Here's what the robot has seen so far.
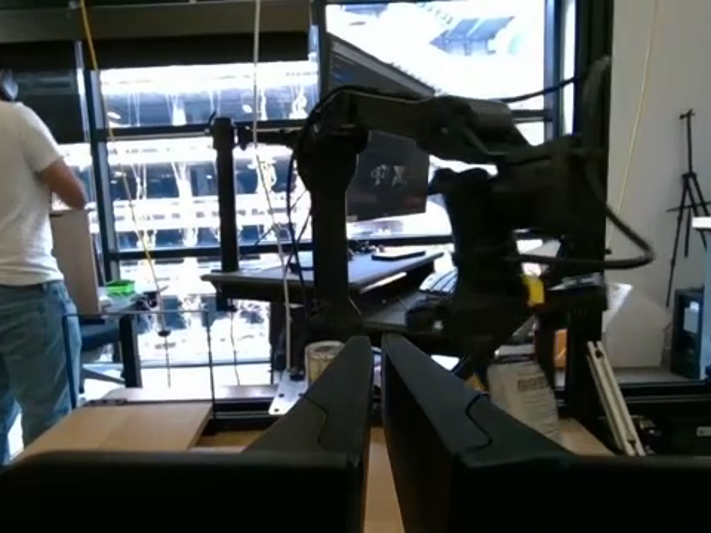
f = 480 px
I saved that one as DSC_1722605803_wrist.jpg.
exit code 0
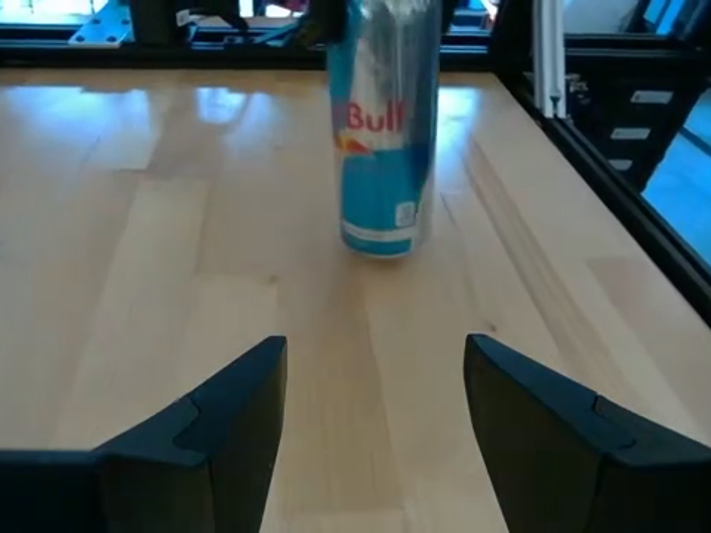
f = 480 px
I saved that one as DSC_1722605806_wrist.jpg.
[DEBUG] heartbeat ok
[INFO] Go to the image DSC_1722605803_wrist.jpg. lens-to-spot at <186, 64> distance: 2.88 m
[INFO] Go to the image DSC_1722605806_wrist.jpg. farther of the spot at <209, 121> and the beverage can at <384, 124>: the spot at <209, 121>
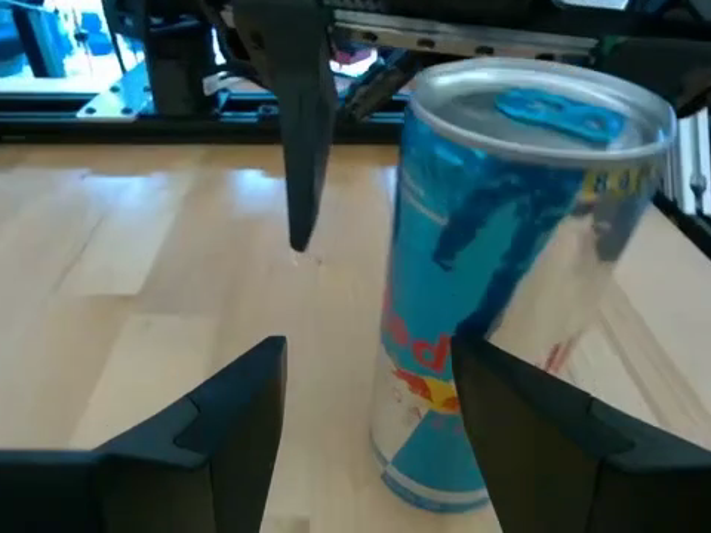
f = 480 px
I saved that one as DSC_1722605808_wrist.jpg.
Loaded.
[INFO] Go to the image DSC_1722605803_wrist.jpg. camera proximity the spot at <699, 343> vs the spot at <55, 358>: the spot at <55, 358>
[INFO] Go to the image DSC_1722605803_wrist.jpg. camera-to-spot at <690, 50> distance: 2.97 m
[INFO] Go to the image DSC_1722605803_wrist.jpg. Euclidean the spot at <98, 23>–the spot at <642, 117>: 3.30 m
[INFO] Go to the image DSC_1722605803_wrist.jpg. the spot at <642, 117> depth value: 3.02 m
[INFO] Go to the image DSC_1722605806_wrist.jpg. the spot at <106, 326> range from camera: 0.23 m
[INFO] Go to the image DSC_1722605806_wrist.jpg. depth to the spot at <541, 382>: 0.08 m
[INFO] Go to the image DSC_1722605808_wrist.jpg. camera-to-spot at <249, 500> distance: 0.07 m
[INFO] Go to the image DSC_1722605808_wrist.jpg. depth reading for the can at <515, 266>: 0.10 m
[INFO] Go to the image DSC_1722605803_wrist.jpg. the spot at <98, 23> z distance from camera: 2.71 m
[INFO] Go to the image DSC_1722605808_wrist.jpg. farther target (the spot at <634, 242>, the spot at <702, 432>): the spot at <634, 242>
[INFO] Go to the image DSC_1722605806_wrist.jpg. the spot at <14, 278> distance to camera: 0.25 m
